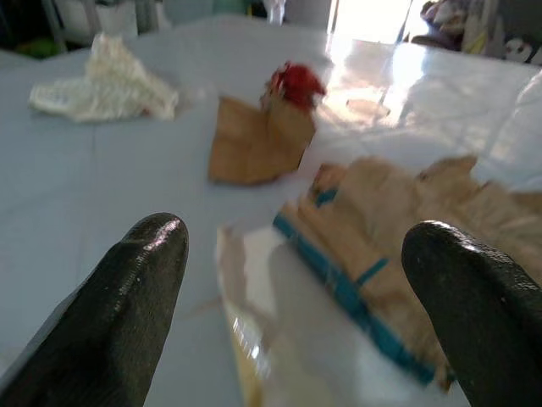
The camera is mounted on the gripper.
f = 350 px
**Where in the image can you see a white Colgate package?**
not in the image

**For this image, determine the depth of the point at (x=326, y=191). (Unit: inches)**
8.0

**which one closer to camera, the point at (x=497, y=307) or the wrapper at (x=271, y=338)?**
point at (x=497, y=307)

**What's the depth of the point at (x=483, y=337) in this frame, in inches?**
2.7

